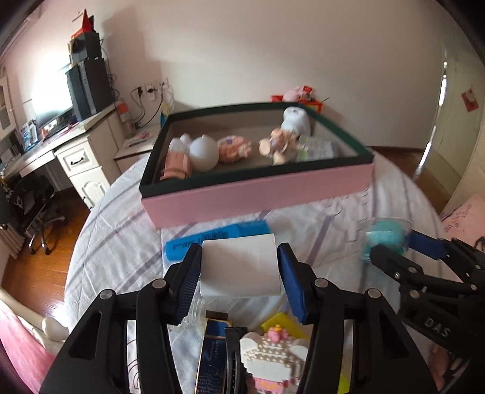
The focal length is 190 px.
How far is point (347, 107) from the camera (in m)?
1.335
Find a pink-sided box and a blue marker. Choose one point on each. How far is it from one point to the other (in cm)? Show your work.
Pink-sided box: at (248, 185), depth: about 18.1 cm
Blue marker: at (175, 248), depth: about 16.6 cm
Offset across the image: about 9.1 cm
Depth offset = 18.1 - 16.6 = 1.5 cm
Distance = sqrt(offset across the image^2 + depth offset^2) = sqrt(9.1^2 + 1.5^2) = 9.2 cm
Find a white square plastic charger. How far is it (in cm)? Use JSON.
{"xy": [238, 267], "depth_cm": 10.0}
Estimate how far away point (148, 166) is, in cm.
19.1
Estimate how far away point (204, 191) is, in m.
0.176
